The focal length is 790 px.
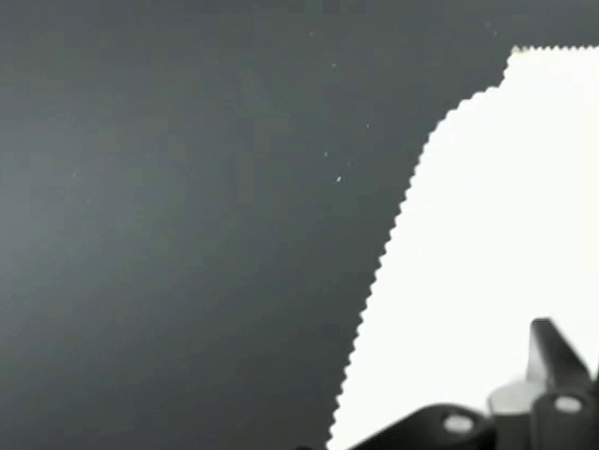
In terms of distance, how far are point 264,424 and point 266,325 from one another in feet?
0.168

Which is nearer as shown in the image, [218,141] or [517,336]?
[517,336]

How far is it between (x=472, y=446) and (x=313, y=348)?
0.924 feet

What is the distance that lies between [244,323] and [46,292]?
0.103m

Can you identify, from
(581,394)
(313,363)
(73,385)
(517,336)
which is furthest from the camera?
(73,385)

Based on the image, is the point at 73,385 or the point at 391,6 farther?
the point at 73,385

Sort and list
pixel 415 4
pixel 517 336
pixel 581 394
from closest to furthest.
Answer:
pixel 581 394 → pixel 517 336 → pixel 415 4

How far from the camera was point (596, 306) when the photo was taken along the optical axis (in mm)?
158

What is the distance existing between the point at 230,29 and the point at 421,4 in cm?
9.0

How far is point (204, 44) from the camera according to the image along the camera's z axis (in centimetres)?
39.3

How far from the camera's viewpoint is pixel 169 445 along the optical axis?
0.414 meters

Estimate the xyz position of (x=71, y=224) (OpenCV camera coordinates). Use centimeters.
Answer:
(-11.1, 0.1, 41.7)

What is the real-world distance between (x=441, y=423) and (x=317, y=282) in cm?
27.3

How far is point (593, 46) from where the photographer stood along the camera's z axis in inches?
13.70

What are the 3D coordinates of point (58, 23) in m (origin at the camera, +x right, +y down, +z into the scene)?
(-0.112, -0.095, 0.410)

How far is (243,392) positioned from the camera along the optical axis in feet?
1.319

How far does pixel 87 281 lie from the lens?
417mm

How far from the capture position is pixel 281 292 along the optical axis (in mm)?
393

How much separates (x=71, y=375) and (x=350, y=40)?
22.0 cm

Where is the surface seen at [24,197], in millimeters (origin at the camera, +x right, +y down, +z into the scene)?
(-134, -12, 421)

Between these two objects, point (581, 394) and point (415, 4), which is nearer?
point (581, 394)

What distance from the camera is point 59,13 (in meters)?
0.409

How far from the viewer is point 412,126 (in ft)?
1.219
